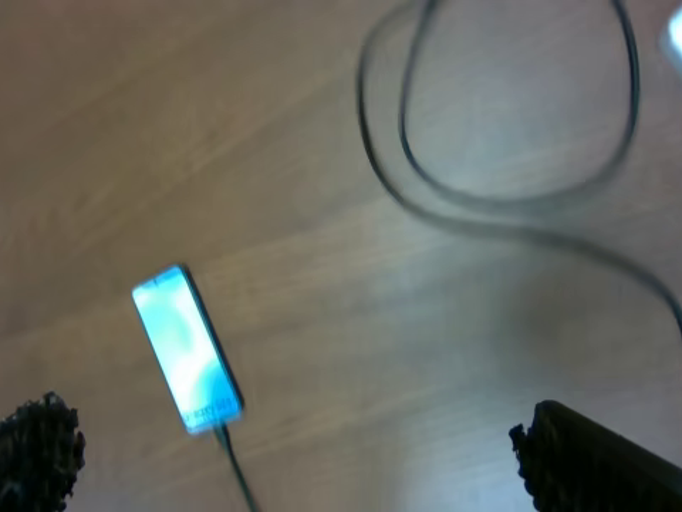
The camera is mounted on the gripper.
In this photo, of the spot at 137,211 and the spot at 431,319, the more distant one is the spot at 137,211.
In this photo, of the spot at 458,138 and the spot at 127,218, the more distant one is the spot at 127,218.
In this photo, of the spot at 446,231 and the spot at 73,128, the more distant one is the spot at 73,128.
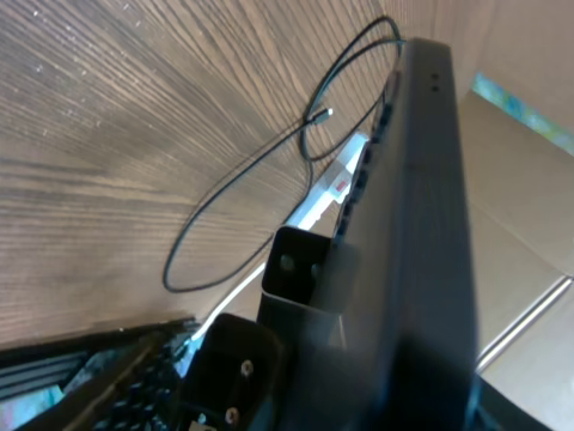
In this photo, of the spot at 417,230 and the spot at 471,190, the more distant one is the spot at 471,190.
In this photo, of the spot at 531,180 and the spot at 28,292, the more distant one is the spot at 531,180.
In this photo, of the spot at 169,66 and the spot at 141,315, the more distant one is the spot at 141,315.
